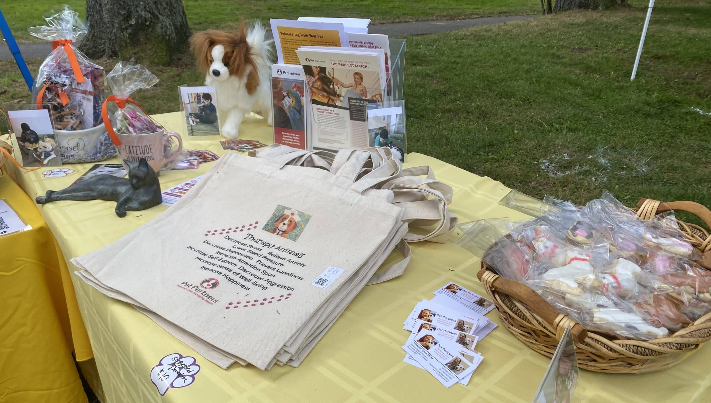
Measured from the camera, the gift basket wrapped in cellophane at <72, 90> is 1.39 m away.
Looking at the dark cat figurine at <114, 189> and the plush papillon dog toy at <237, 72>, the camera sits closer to the dark cat figurine.
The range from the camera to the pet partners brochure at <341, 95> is 1.42 m.
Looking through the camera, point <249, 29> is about 1.60 m away.
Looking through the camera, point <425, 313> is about 0.93 m away.
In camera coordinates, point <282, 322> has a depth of 0.86 m.
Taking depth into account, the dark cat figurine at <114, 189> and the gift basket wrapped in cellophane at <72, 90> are 0.33 m apart.
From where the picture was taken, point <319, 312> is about 0.89 m away.
